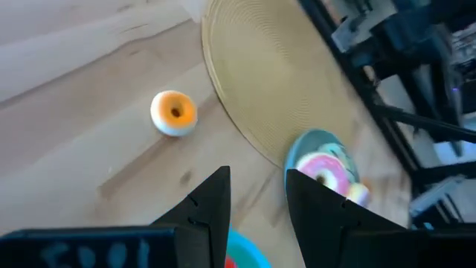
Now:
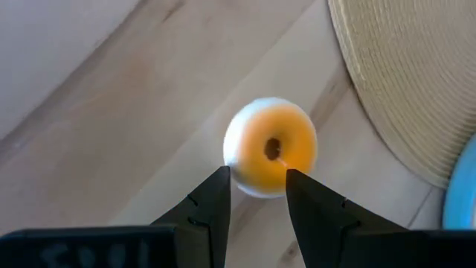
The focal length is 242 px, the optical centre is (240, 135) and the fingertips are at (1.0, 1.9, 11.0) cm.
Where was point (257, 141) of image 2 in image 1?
[167, 106]
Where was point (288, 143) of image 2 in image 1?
[181, 111]
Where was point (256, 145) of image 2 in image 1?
[166, 108]
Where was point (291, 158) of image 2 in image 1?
[184, 117]
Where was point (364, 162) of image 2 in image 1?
[230, 142]
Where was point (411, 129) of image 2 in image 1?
[258, 131]
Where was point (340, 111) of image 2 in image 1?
[213, 114]
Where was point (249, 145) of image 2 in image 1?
[163, 108]
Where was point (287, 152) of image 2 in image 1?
[182, 114]
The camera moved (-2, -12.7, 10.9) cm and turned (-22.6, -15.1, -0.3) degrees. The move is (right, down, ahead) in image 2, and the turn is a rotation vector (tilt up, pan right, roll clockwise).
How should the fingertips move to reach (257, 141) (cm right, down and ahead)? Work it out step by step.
In image 1: (167, 106)
Lens distortion: small
Without the rotation = (167, 106) rotated by (22.6, 15.1, 0.3) degrees = (229, 2)
Shift in y = 2 − 141 = -139 px
Pixels from centre = 2 − 135 = -133 px
Depth = (focal length × move down − pixels from centre × move ahead) ÷ shift = (242 × (-12.7) − (-133) × 10.9) ÷ (-139) = (-3073.4 − (-1449.7)) ÷ (-139) = -1623.7 ÷ (-139) = 11.7 cm
Right of the camera = (x − centre x) × depth ÷ focal length = (257 − 240) × 11.7 ÷ 242 = 0.8 cm
Down from the camera = (y − centre y) × depth ÷ focal length = (141 − 135) × 11.7 ÷ 242 = 0.3 cm
From the fingertips = (right, down, depth) − fingertips = (0.8, 0.3, 11.7) − (1.0, 1.9, 11.0) = (-0.2, -1.6, 0.7) cm
Between the fingers? maybe
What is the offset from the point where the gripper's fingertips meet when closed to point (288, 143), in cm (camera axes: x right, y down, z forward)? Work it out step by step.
In image 1: (181, 111)
Lens distortion: small
Without the rotation = (181, 111) rotated by (22.6, 15.1, 0.3) degrees = (244, 7)
Shift in y = 7 − 143 = -136 px
Pixels from centre = 7 − 135 = -128 px
Depth = (focal length × move down − pixels from centre × move ahead) ÷ shift = (242 × (-12.7) − (-128) × 10.9) ÷ (-136) = (-3073.4 − (-1395.2)) ÷ (-136) = -1678.2 ÷ (-136) = 12.3 cm
Right of the camera = (x − centre x) × depth ÷ focal length = (288 − 240) × 12.3 ÷ 242 = 2.4 cm
Down from the camera = (y − centre y) × depth ÷ focal length = (143 − 135) × 12.3 ÷ 242 = 0.4 cm
From the fingertips = (right, down, depth) − fingertips = (2.4, 0.4, 12.3) − (1.0, 1.9, 11.0) = (1.4, -1.5, 1.3) cm
Between the fingers? no
